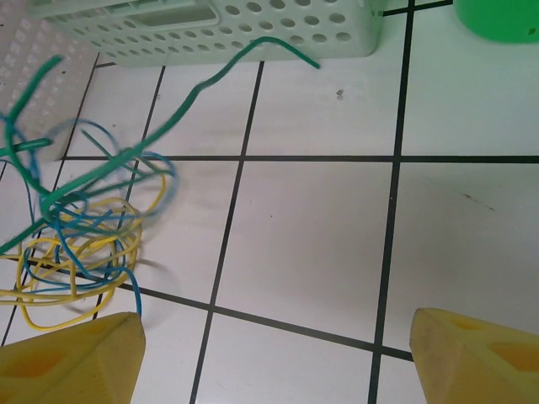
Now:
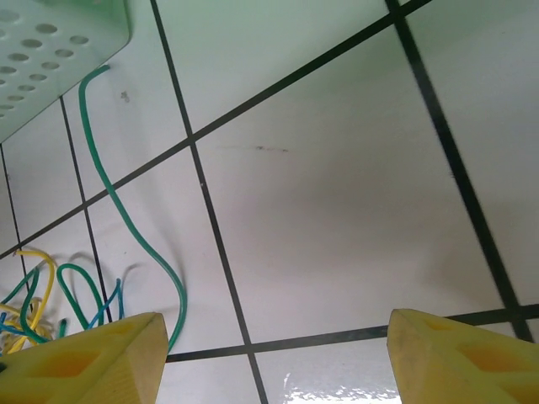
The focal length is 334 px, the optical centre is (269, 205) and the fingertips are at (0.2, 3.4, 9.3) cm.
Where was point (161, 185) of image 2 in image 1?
[345, 180]
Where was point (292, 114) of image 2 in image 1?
[511, 186]
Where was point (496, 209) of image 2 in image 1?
out of view
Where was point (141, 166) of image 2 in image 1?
[330, 155]
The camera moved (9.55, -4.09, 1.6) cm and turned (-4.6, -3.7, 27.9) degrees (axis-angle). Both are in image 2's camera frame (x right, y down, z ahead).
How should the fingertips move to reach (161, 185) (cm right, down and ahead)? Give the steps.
In image 1: (345, 180)
Lens distortion: small
Without the rotation = (345, 180) rotated by (4.6, 3.7, -27.9) degrees = (341, 114)
Shift in x = 341 - 161 = 180 px
Pixels from centre = 341 - 269 = 72 px
Depth = (focal length * move right - pixels from centre * move ahead) / shift = (334 * 9.55 - 72 * 1.6) / 180 = (3189.7 - 115.2) / 180 = 3074.5 / 180 = 17.1 cm
Right of the camera = (x - centre x) * depth / focal length = (161 - 269) * 17.1 / 334 = -5.5 cm
Down from the camera = (y - centre y) * depth / focal length = (185 - 205) * 17.1 / 334 = -1.0 cm
From the fingertips = (right, down, depth) - fingertips = (-5.5, -1.0, 17.1) - (0.2, 3.4, 9.3) = (-5.7, -4.4, 7.8) cm
Between the fingers? no
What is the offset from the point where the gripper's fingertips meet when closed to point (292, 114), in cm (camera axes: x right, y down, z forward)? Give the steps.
In image 1: (511, 186)
Lens distortion: small
Without the rotation = (511, 186) rotated by (4.6, 3.7, -27.9) degrees = (504, 33)
Shift in x = 504 - 292 = 212 px
Pixels from centre = 504 - 269 = 235 px
Depth = (focal length * move right - pixels from centre * move ahead) / shift = (334 * 9.55 - 235 * 1.6) / 212 = (3189.7 - 376) / 212 = 2813.7 / 212 = 13.3 cm
Right of the camera = (x - centre x) * depth / focal length = (292 - 269) * 13.3 / 334 = 0.9 cm
Down from the camera = (y - centre y) * depth / focal length = (114 - 205) * 13.3 / 334 = -3.6 cm
From the fingertips = (right, down, depth) - fingertips = (0.9, -3.6, 13.3) - (0.2, 3.4, 9.3) = (0.7, -7.0, 4.0) cm
Between the fingers? no
